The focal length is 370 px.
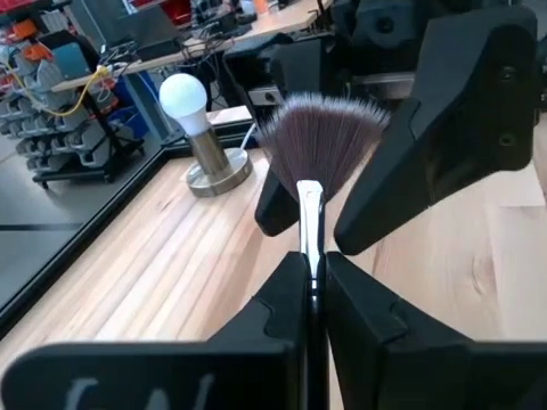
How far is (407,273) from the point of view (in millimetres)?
298

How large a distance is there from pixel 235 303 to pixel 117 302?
141mm

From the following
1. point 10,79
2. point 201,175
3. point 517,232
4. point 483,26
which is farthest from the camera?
point 10,79

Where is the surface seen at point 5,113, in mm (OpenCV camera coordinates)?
(-1996, -683, 2784)

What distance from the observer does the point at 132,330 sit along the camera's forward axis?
0.351m

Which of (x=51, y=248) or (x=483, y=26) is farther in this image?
(x=51, y=248)

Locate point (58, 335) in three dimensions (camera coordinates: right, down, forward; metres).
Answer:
(-0.220, 0.134, 0.381)

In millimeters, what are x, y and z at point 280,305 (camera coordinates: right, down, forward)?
(1, 20, 72)

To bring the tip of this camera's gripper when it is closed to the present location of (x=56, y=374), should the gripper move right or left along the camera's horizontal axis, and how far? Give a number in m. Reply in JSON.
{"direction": "left", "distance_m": 0.033}

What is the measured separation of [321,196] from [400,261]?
0.743 feet

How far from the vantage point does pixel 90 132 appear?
2758mm

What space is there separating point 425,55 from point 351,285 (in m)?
0.087

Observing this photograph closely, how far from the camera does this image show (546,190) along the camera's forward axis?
318 mm

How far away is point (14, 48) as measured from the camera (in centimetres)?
236.7

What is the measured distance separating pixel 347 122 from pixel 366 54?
68 millimetres

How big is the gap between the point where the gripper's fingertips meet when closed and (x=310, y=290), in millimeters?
15

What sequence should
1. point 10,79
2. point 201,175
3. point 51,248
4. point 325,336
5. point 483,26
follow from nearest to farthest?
point 325,336 → point 483,26 → point 201,175 → point 51,248 → point 10,79

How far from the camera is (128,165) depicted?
2.993 meters

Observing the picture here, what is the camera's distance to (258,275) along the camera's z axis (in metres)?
0.354

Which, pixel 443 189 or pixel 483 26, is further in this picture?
pixel 443 189

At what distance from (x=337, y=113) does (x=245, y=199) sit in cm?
36.7

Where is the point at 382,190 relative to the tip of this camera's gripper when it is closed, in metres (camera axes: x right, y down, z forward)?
(0.021, -0.025, 0.007)

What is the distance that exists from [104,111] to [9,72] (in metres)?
0.619

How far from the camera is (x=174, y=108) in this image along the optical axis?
45.7 centimetres

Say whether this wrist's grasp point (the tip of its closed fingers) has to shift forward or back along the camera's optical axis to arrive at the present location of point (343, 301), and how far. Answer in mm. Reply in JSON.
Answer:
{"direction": "back", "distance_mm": 29}

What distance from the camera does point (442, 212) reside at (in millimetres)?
339

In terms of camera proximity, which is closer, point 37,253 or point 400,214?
point 400,214
